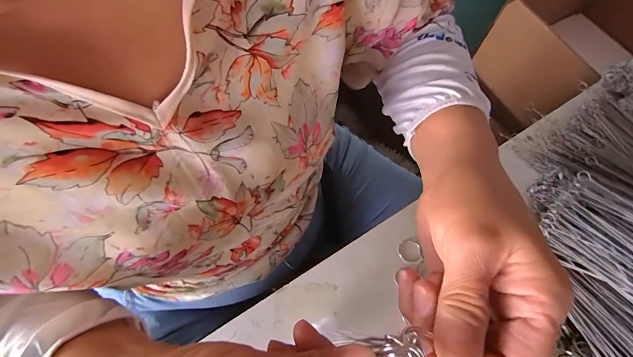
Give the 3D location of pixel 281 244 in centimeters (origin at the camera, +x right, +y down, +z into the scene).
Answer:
(-3.9, 7.4, 36.5)

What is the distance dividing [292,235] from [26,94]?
27.3 cm

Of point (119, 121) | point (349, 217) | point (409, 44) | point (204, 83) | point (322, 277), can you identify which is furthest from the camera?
point (349, 217)

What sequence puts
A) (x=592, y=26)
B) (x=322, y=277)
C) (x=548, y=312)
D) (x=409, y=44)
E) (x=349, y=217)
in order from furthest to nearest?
1. (x=592, y=26)
2. (x=349, y=217)
3. (x=322, y=277)
4. (x=409, y=44)
5. (x=548, y=312)

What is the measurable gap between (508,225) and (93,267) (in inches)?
9.28

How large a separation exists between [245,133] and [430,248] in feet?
0.443

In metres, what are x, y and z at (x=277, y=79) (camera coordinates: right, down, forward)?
(-0.026, -0.066, 0.214)

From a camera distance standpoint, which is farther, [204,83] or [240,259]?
[240,259]

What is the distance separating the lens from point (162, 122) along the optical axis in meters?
0.174

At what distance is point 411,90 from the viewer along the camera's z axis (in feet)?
0.866

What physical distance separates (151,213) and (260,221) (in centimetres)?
9.6

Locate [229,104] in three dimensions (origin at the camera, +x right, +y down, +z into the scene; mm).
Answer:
(-54, -46, 201)

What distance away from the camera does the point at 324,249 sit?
1.599 ft

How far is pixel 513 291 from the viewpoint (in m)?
0.149

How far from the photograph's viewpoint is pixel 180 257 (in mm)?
225

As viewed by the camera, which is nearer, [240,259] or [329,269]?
[240,259]

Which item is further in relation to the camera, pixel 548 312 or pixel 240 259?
pixel 240 259

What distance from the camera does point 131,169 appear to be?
17.9cm

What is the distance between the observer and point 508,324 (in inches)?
5.74

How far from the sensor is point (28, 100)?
13.7 cm

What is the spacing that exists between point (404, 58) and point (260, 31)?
0.503 ft

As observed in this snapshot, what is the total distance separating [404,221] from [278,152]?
201 mm

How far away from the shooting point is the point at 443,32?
0.293 m
